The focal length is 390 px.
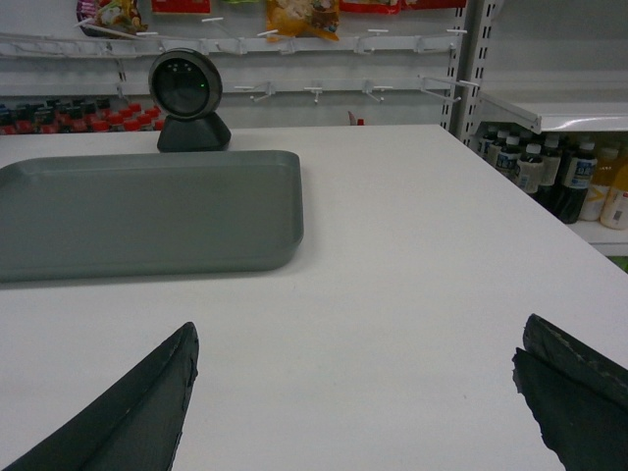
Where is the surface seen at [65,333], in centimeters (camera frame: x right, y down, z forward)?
(-16.6, 5.9, 25.3)

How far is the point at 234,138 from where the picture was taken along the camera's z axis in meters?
0.646

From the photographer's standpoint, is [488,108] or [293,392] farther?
[488,108]

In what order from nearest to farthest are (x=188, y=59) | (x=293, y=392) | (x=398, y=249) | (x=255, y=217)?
1. (x=293, y=392)
2. (x=398, y=249)
3. (x=255, y=217)
4. (x=188, y=59)

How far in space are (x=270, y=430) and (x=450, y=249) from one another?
22.1 cm

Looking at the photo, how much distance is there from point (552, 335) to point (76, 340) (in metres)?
0.265

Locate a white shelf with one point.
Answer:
[559,113]

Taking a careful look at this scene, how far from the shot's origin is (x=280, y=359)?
0.231m

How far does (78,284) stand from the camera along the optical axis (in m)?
0.299

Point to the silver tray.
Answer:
(138,211)

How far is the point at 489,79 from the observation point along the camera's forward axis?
111.8 cm

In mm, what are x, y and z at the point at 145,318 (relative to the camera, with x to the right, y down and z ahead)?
(-118, 52, 265)

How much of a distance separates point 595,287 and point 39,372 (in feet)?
1.229

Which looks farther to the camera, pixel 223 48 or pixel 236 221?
pixel 223 48

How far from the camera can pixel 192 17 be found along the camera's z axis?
3.302 ft

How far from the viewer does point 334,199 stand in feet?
1.431

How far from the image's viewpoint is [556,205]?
1.055 m

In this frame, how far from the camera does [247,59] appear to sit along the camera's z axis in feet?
3.529

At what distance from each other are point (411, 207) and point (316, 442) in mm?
285
